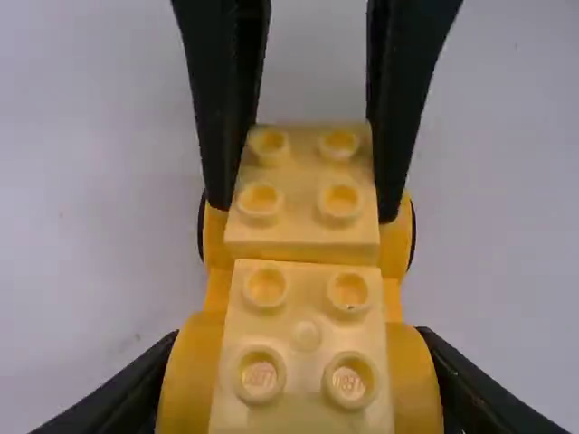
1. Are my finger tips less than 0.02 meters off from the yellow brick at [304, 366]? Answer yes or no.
No
